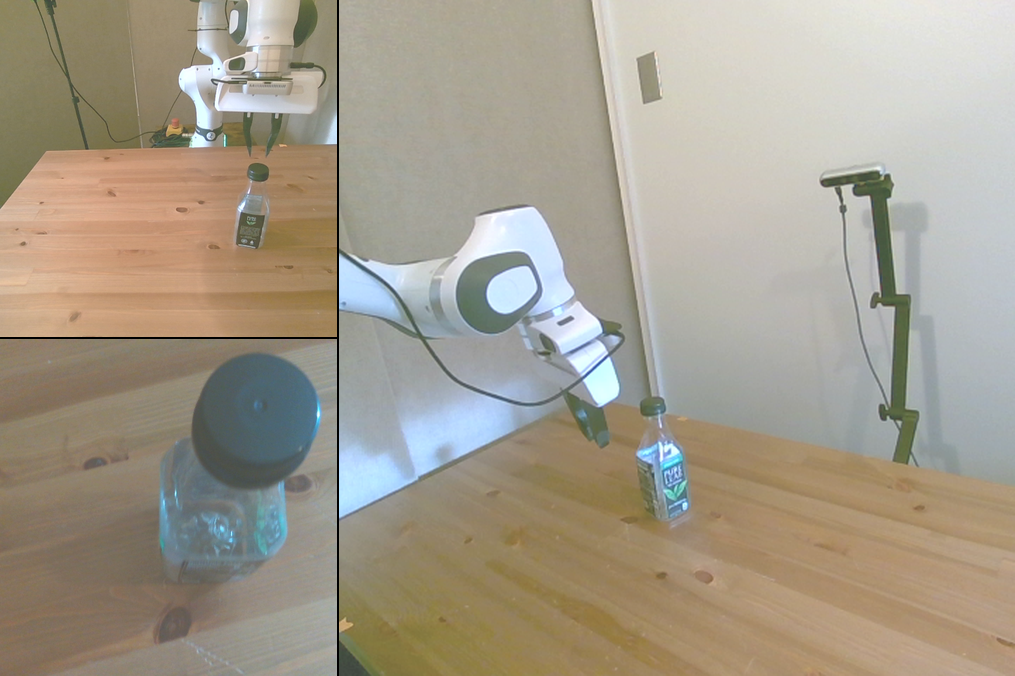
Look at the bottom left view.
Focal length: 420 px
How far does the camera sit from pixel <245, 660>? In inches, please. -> I'd say 11.8 inches.
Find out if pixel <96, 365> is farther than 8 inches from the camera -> Yes.
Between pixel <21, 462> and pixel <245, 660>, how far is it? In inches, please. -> Close to 8.9 inches.
